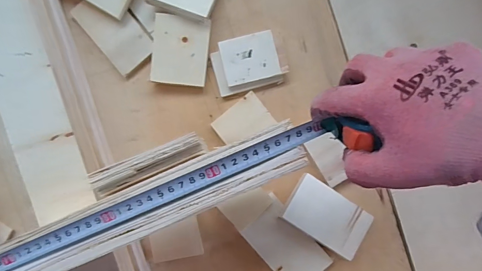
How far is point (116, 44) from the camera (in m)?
0.444
